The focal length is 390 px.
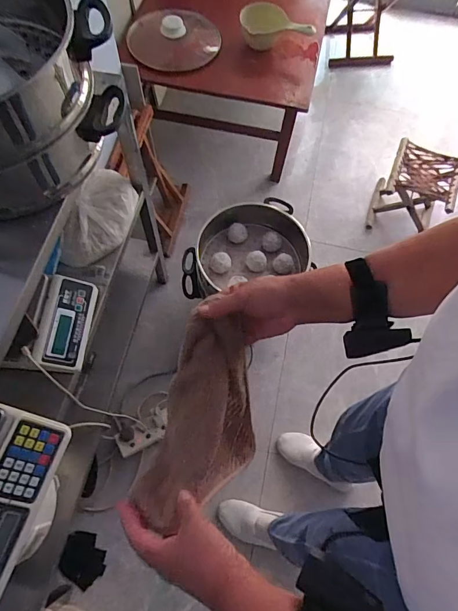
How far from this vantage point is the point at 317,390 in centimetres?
133.2

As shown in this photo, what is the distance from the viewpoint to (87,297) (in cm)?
83.6

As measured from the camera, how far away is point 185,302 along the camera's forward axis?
148.3 cm

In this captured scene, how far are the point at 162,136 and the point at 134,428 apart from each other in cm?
120.6

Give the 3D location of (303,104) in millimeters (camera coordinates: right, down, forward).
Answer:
(245, -660, 1297)

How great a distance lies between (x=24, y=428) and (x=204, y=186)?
4.216ft

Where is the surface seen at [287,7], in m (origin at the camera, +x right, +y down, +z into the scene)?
(0.225, -1.142, 1.510)

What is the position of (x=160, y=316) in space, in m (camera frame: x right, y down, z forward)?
(-0.247, 0.041, 1.416)

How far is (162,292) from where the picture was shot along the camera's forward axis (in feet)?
4.831

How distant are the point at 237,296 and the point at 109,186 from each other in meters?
0.596

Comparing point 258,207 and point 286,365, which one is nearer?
point 258,207

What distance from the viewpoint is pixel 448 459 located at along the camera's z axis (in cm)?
23.4

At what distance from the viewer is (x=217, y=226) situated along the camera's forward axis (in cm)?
123.0

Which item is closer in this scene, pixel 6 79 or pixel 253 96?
pixel 6 79

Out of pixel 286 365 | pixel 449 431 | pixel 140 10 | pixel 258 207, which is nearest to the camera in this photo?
pixel 449 431

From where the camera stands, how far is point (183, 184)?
1.613 metres

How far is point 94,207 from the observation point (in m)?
0.889

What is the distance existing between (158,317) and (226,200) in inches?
25.97

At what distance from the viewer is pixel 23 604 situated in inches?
42.72

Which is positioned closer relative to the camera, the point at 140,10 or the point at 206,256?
the point at 206,256

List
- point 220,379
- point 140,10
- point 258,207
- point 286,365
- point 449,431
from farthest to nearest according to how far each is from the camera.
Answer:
1. point 140,10
2. point 286,365
3. point 258,207
4. point 220,379
5. point 449,431

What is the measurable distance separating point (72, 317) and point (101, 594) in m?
0.831

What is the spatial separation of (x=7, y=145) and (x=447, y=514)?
63.2 cm
